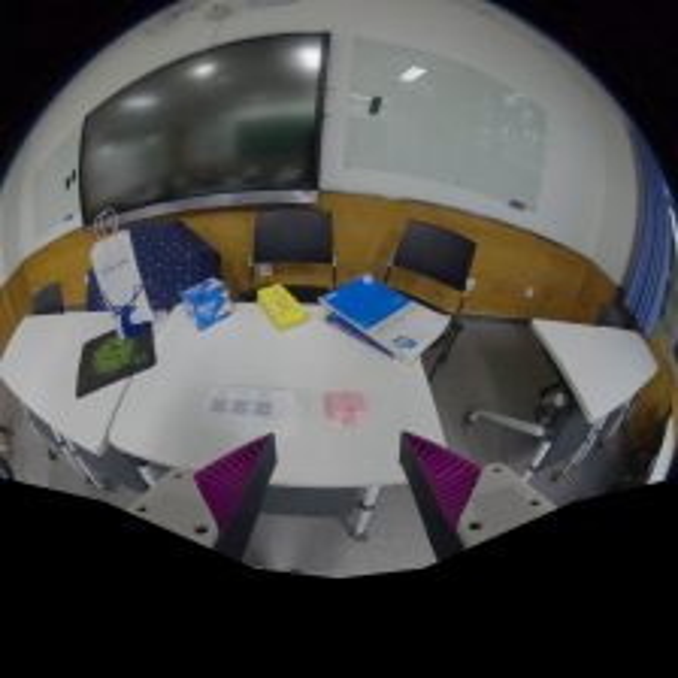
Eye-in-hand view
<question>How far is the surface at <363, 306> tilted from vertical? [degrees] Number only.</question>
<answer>86</answer>
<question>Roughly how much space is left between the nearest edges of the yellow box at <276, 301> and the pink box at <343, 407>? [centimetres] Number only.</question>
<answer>23.3</answer>
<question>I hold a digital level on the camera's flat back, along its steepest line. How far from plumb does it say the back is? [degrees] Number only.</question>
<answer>42</answer>
